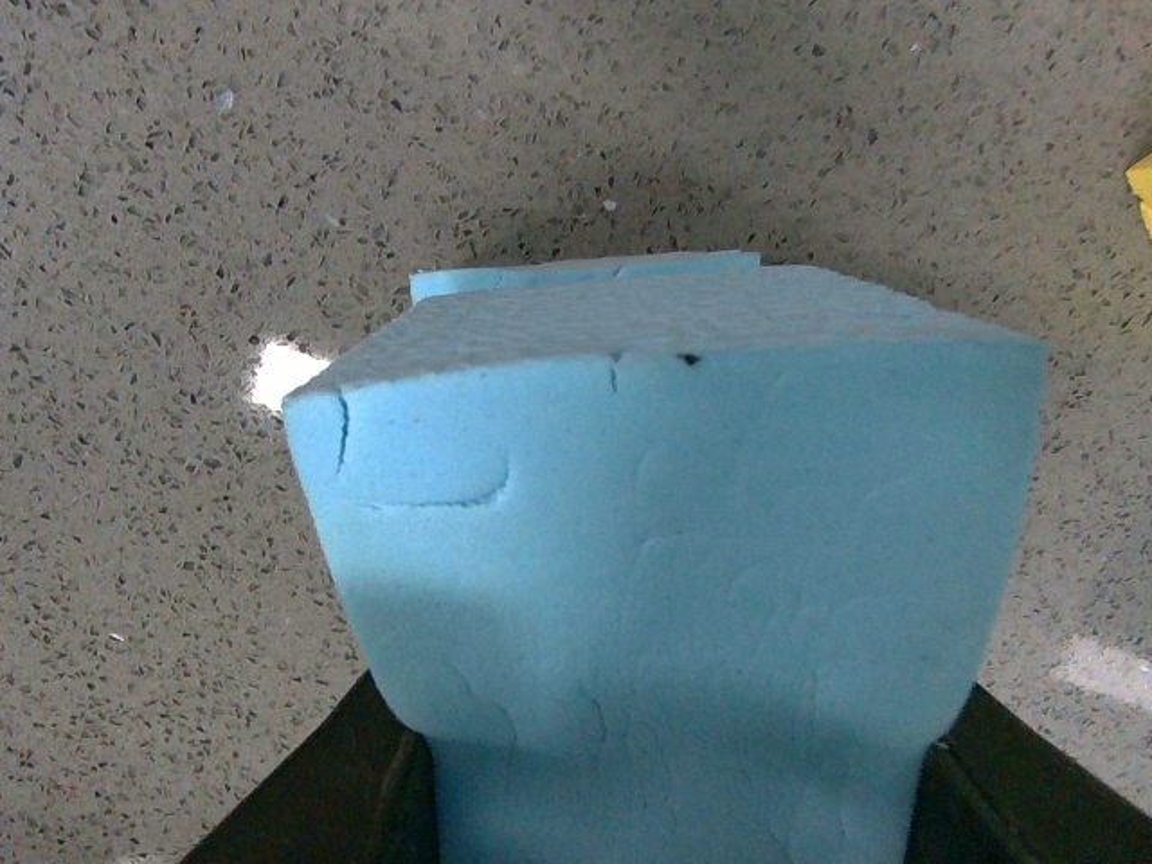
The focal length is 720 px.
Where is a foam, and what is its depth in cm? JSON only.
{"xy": [684, 576], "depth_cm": 6.0}
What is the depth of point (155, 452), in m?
0.179
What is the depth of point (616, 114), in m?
0.172
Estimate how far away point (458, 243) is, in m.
0.175
